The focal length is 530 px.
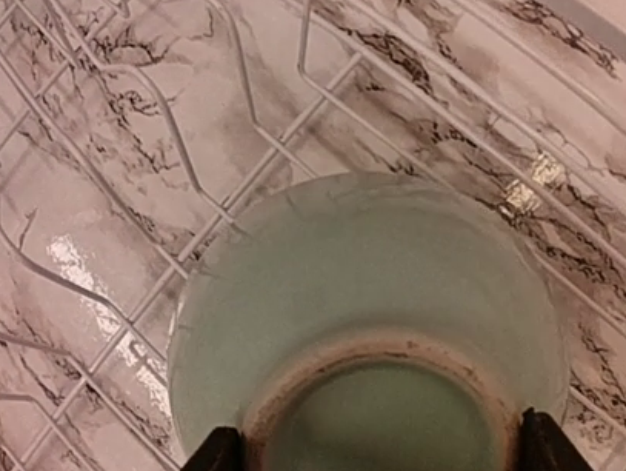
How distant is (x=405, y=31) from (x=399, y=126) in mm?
45

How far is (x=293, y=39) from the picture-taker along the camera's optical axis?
0.231m

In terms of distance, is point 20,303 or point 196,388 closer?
point 196,388

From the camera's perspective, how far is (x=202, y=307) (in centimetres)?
12.6

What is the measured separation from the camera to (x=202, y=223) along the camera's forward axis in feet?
0.739

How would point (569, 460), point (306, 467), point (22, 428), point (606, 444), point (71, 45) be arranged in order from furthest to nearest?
point (71, 45) > point (22, 428) > point (606, 444) > point (306, 467) > point (569, 460)

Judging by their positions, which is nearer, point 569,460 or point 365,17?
point 569,460

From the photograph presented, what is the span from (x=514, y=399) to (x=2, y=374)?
24.1cm

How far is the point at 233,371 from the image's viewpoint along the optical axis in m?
0.106

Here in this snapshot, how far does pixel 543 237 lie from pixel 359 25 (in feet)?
0.410

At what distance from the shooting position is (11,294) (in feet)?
0.770

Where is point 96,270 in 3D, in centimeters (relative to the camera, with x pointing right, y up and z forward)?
(-9.9, -1.7, 23.0)

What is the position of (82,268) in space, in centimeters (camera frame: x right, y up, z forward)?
(-10.7, -1.7, 23.1)

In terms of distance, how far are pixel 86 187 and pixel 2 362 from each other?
0.100 meters

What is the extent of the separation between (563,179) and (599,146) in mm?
24

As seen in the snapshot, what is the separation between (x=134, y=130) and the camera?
23.6 centimetres

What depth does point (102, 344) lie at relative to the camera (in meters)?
0.225

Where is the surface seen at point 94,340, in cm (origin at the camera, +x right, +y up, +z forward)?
(-9.9, -4.9, 22.6)

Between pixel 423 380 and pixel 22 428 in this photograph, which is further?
pixel 22 428

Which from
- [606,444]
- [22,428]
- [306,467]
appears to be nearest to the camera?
[306,467]

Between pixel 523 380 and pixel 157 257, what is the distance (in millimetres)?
169

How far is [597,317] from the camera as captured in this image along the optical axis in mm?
198

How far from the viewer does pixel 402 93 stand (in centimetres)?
22.1
